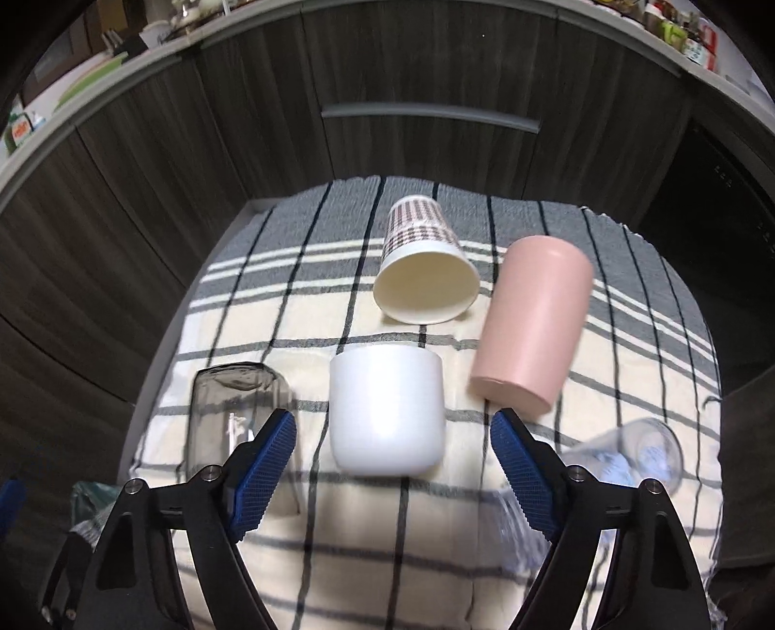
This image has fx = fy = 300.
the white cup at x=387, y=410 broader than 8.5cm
No
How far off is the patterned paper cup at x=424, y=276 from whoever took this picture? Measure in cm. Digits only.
19.3
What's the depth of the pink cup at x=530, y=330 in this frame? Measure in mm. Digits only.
159
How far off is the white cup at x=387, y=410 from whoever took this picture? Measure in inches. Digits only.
5.6
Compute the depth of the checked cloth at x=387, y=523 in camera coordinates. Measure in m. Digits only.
0.164
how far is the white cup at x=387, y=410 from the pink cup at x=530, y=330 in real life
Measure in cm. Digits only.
9.2
